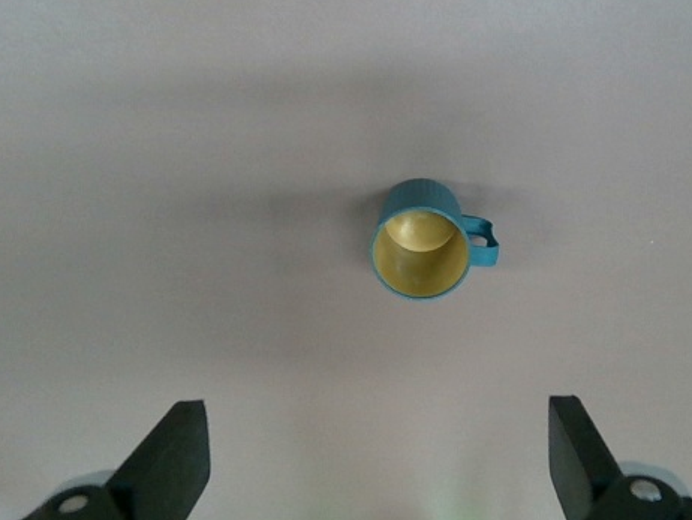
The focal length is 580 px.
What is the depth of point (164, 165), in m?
0.56
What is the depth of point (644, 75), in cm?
51.4
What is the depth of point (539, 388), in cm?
61.4
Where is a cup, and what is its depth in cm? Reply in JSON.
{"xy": [424, 248], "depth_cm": 56.5}
